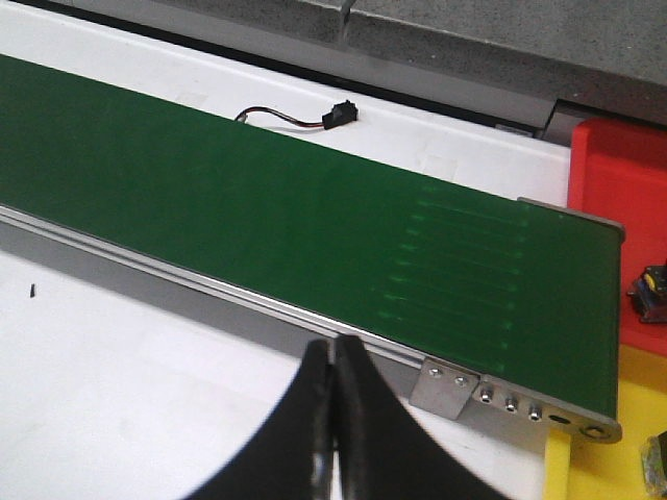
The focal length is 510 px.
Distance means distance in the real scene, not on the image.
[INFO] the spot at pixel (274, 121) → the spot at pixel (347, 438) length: 19.2 inches
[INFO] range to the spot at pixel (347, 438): 3.3 inches
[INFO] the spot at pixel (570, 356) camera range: 12.2 inches
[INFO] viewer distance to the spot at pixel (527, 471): 13.2 inches
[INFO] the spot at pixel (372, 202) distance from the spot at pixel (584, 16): 12.8 inches
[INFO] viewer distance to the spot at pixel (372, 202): 15.0 inches
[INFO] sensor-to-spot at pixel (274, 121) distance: 21.4 inches
